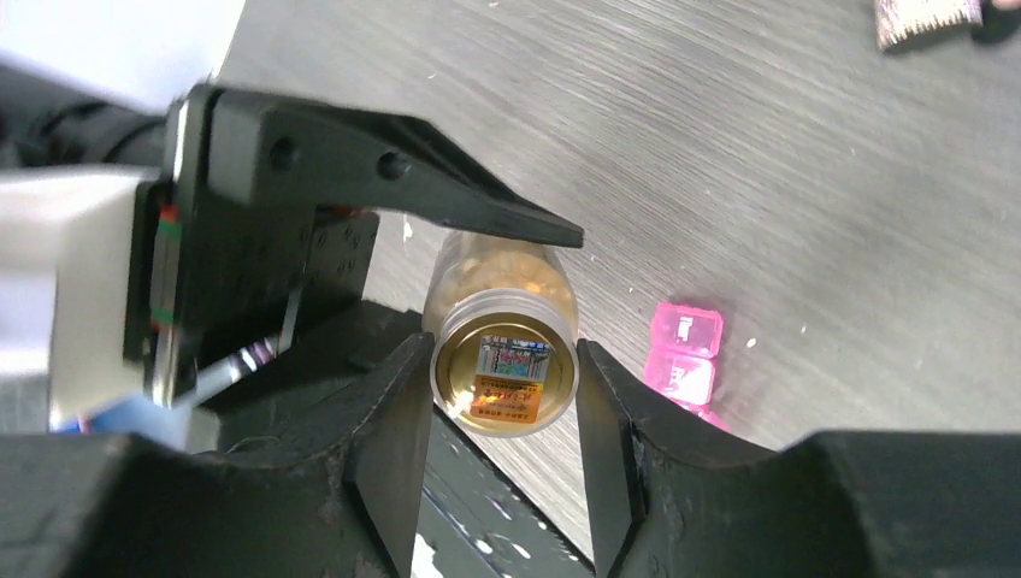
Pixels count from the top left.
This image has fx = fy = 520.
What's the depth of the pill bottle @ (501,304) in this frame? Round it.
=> Approx. 5 in
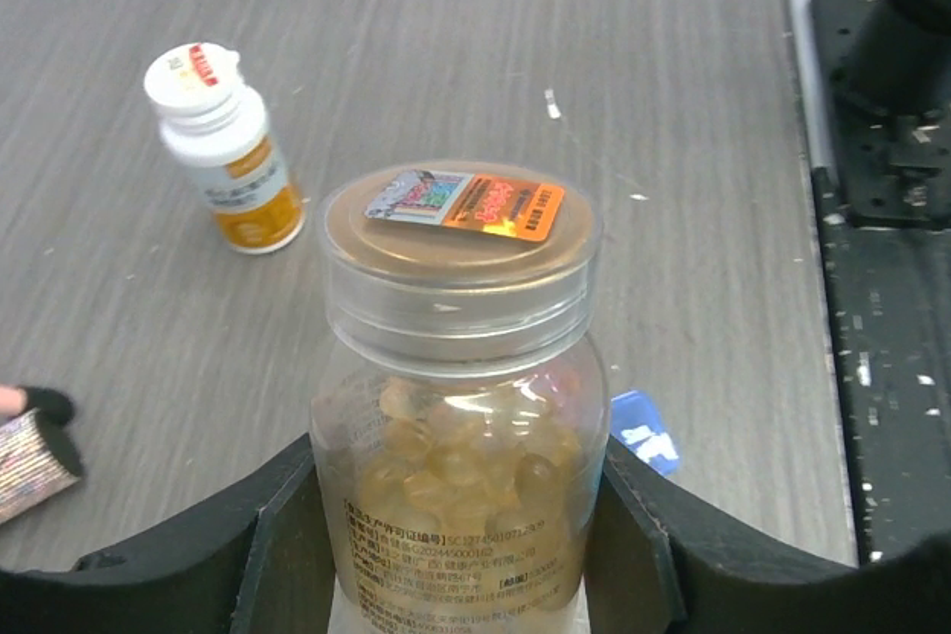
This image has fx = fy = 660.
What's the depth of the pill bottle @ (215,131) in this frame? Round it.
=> Approx. 12 in
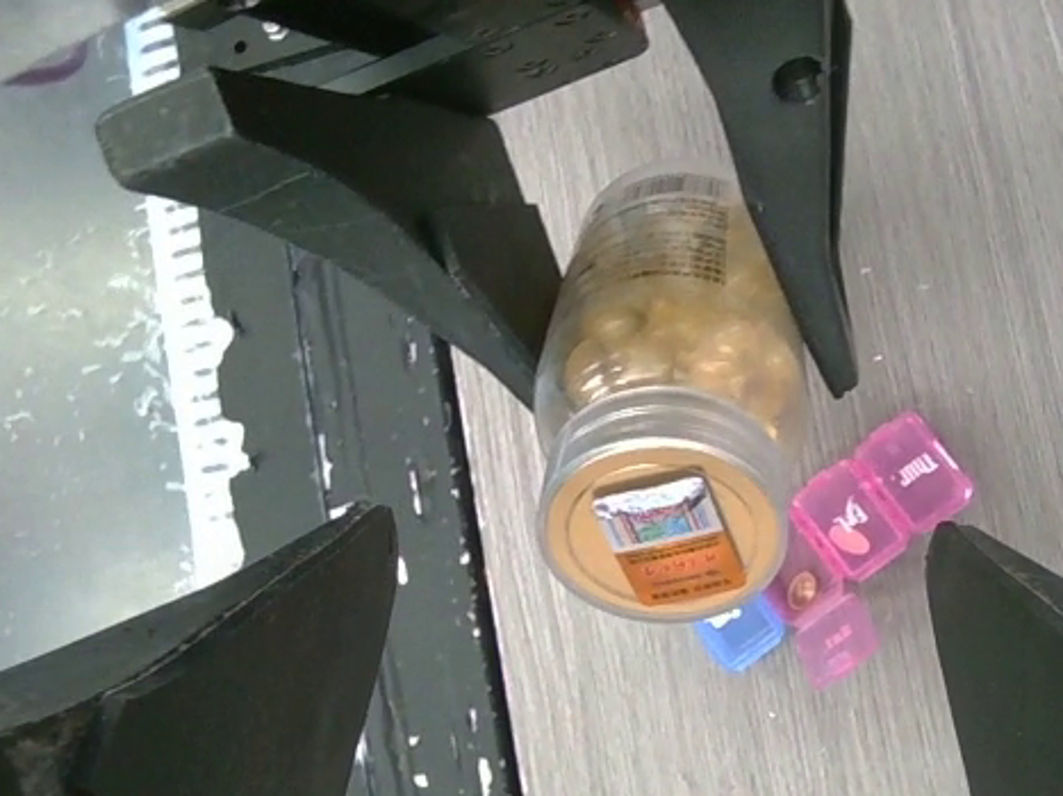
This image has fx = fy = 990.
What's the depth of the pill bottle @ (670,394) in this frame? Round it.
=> Approx. 6 in
